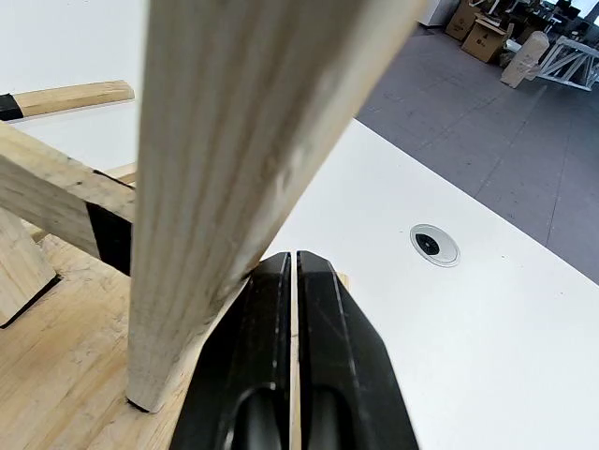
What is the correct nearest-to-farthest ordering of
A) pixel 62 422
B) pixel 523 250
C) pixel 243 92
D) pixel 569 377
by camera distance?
pixel 243 92, pixel 62 422, pixel 569 377, pixel 523 250

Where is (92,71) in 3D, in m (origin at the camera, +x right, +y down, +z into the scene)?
(-0.240, -0.204, 0.335)

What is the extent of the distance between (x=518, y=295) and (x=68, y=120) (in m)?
0.478

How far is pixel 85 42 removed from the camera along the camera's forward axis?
1.213 feet

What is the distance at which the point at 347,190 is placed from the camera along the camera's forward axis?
0.320 metres

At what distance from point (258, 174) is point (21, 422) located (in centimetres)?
19.1

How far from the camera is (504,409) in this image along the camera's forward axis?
0.210 metres

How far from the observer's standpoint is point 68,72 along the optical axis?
0.323 m

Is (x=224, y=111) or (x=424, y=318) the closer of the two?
(x=224, y=111)

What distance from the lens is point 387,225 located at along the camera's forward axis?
0.989 feet

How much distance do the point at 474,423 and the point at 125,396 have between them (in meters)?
0.225

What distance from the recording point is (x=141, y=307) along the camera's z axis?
82 millimetres

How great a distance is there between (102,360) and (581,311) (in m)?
0.427

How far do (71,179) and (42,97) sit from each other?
0.294 metres

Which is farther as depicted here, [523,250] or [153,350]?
[523,250]

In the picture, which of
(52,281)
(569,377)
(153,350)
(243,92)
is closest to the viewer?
(243,92)

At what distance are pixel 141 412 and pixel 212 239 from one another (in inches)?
5.76

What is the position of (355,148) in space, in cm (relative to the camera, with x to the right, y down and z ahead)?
(7.8, -12.6, 37.4)

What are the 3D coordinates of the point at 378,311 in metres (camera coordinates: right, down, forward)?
(0.068, 0.056, 0.234)

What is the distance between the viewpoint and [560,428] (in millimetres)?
211

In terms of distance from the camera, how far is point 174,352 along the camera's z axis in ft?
0.309

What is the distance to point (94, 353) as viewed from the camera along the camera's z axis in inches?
6.56

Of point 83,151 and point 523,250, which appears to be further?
point 523,250
